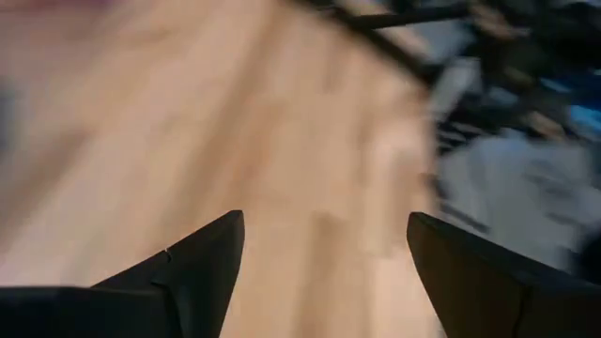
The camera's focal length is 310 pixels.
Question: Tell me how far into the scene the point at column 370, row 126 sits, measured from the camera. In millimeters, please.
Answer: Around 530mm.

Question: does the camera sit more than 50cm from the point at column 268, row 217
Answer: No.

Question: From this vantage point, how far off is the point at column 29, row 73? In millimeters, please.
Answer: Around 298mm.

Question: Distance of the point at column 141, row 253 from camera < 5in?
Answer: No.

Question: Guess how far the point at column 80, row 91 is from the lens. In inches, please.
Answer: Around 12.4in.

